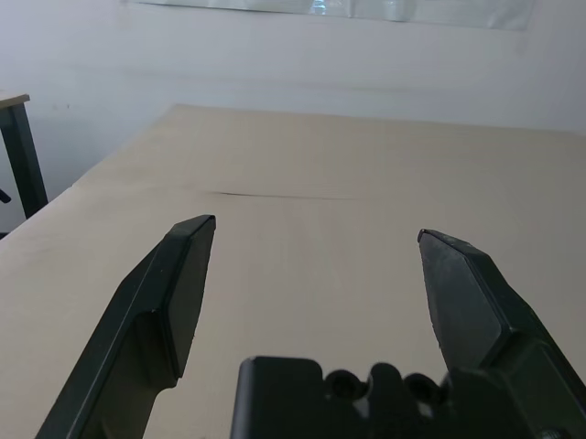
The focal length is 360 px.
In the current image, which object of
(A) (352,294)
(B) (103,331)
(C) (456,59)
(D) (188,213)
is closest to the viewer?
(B) (103,331)

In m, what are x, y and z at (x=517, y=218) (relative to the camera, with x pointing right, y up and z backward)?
(0.265, 0.003, -0.421)

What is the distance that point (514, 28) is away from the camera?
0.869 metres

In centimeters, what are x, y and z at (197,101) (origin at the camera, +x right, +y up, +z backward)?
(-26.6, 33.5, -101.8)

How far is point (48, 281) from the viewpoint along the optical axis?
29.2 centimetres

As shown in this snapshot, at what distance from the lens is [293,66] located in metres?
0.941

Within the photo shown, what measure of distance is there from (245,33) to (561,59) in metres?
0.786

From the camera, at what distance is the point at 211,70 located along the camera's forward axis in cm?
97.7

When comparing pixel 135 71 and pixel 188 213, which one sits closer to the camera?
pixel 188 213

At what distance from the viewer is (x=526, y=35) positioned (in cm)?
86.5

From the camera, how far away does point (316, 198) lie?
1.498 feet

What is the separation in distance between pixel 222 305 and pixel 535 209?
0.398 m

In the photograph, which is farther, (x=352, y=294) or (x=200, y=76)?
(x=200, y=76)

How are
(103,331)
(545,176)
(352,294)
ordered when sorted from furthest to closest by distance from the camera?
(545,176) → (352,294) → (103,331)

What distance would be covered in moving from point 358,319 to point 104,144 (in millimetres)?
1123

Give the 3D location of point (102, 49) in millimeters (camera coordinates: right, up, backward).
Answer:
(-527, 475, -999)

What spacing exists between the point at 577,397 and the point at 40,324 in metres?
0.293

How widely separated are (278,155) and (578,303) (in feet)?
1.480

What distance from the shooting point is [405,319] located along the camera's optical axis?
0.868 ft

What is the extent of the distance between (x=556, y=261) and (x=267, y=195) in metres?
0.315

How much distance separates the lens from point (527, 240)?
0.376 metres

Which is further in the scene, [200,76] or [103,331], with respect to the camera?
[200,76]

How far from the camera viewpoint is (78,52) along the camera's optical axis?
101.2 centimetres
